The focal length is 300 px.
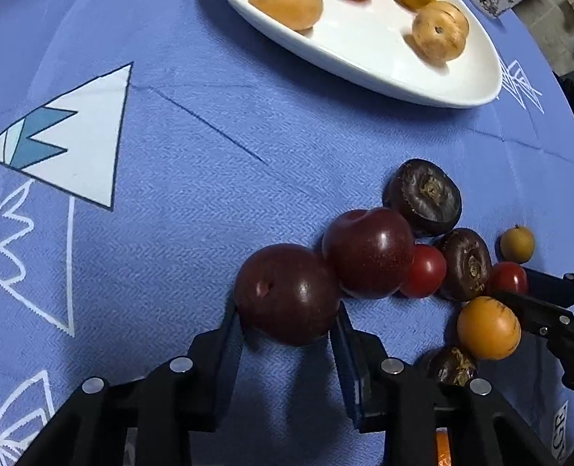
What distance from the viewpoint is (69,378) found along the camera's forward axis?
0.10 m

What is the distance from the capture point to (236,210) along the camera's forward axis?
0.445ft

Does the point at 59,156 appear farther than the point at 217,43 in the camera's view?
No

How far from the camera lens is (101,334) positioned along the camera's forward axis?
10.9cm

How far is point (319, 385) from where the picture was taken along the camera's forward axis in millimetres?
126

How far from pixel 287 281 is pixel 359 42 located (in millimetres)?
174

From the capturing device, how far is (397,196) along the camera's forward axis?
0.467 ft

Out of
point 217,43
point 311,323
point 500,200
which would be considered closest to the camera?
point 311,323

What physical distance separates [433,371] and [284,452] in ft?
0.27

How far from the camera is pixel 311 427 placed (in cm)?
12.1

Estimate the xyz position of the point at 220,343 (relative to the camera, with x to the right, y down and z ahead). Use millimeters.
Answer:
(-22, 36, 91)

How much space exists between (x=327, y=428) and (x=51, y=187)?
0.18 metres

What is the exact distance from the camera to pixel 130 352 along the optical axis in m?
0.11

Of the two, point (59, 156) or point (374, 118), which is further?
point (374, 118)

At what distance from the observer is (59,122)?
12.2 centimetres

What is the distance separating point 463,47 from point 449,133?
0.08 meters

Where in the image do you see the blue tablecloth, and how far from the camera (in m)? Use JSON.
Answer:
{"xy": [189, 194], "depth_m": 0.132}

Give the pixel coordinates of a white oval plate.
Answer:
(384, 72)

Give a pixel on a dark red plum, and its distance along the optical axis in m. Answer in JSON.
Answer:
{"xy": [287, 294], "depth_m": 0.097}

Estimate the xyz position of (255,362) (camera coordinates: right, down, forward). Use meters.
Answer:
(-0.014, 0.057, 0.123)
